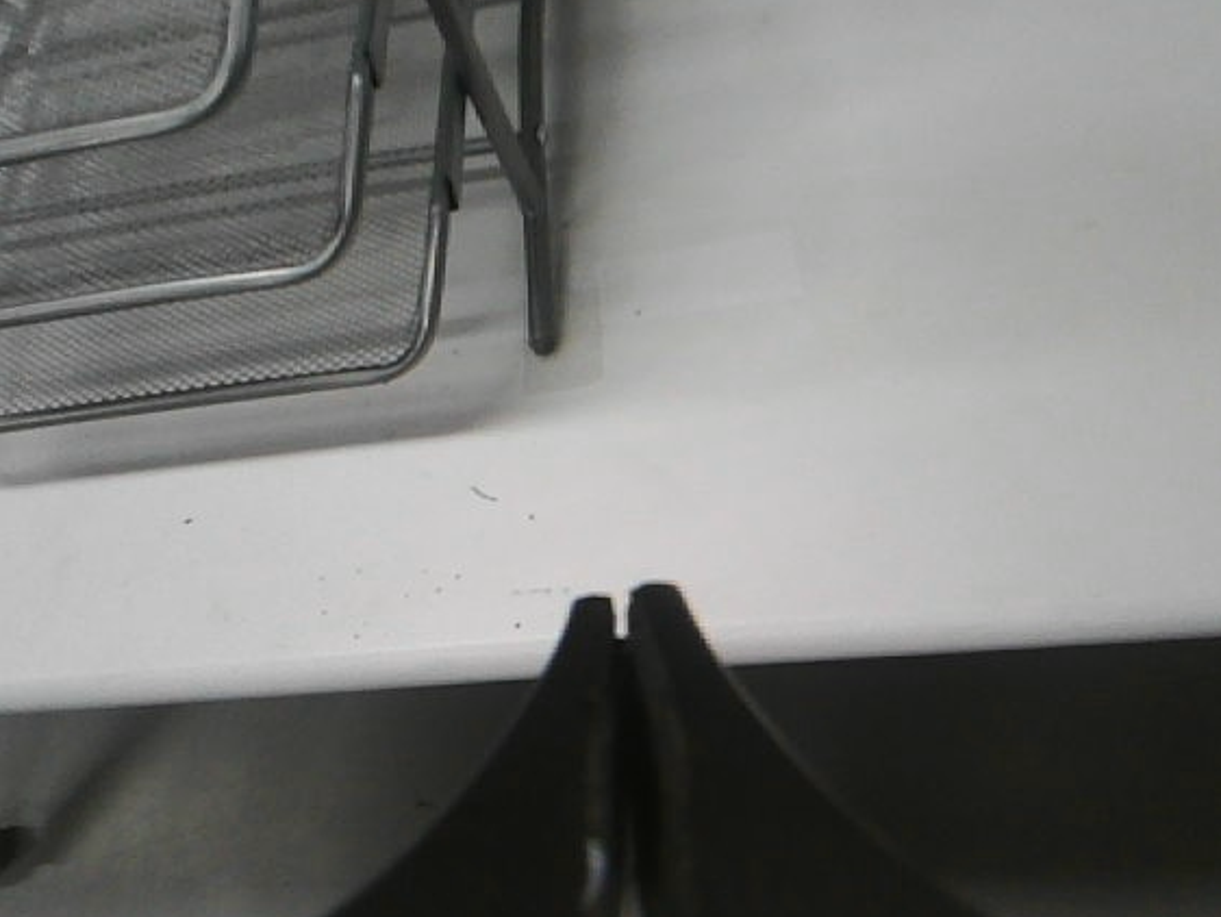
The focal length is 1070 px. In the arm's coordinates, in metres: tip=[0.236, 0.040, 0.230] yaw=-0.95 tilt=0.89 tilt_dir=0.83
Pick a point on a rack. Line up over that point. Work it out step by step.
Rack: pixel (66, 253)
Going straight down, the gripper lands at: (844, 860)
Gap right in the picture ≈ -0.310 m
Gap up in the picture ≈ 0.259 m
Picture right, in the arm's axes = (cos(yaw), sin(yaw)) = (cos(-0.95), sin(-0.95)) = (0.582, -0.813)
Picture up, in the arm's axes = (-sin(yaw), cos(yaw)) = (0.813, 0.582)
Move = gap right * picture right + gap up * picture up = -0.310 * (0.582, -0.813) + 0.259 * (0.813, 0.582) = (0.030, 0.403) m
New position = tip + move = (0.236, 0.040) + (0.030, 0.403) = (0.266, 0.443) m
Length of the move = sqrt(0.030^2 + 0.403^2) = 0.404 m
Lined up before the move (within 0.02 m)? 0.404 >= 0.02, so no
